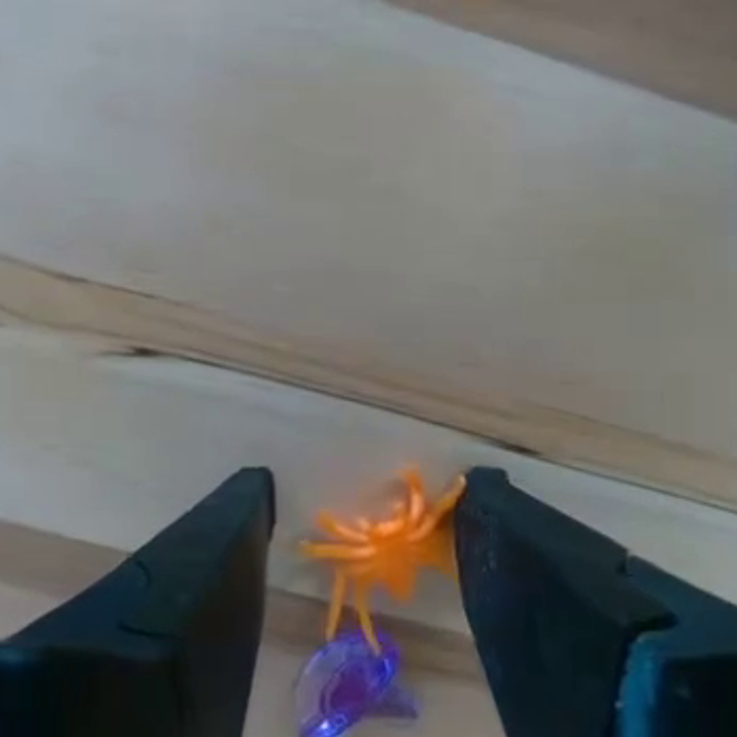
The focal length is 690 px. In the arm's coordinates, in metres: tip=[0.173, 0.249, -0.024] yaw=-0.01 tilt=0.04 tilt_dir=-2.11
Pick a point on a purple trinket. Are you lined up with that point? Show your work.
Purple trinket: at (349, 687)
Where the gripper would land: (367, 498)
Gap right in the picture ≈ -0.003 m
Gap up in the picture ≈ -0.037 m
Picture right, in the arm's axes = (cos(yaw), sin(yaw)) = (cos(-0.01), sin(-0.01)) = (1.000, -0.010)
Picture up, in the arm's axes = (-sin(yaw), cos(yaw)) = (0.010, 1.000)
Move = gap right · picture right + gap up · picture up = -0.003 · (1.000, -0.010) + (-0.037) · (0.010, 1.000) = (-0.003, -0.037) m
Target = tip + move = (0.173, 0.249) + (-0.003, -0.037) = (0.170, 0.212) m
Distance to move = √((-0.003)² + (-0.037)²) = 0.037 m
Lined up (within 0.02 m)? 0.037 ≥ 0.02, so no
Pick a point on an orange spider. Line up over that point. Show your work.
Orange spider: at (385, 537)
Where the gripper would land: (367, 498)
Gap right in the picture ≈ 0.002 m
Gap up in the picture ≈ -0.006 m
Picture right, in the arm's axes = (cos(yaw), sin(yaw)) = (cos(-0.01), sin(-0.01)) = (1.000, -0.010)
Picture up, in the arm's axes = (-sin(yaw), cos(yaw)) = (0.010, 1.000)
Move = gap right · picture right + gap up · picture up = 0.002 · (1.000, -0.010) + (-0.006) · (0.010, 1.000) = (0.002, -0.006) m
Target = tip + move = (0.173, 0.249) + (0.002, -0.006) = (0.175, 0.243) m
Distance to move = √(0.002² + (-0.006)²) = 0.006 m
Lined up before moving (within 0.02 m)? 0.006 < 0.02, so yes
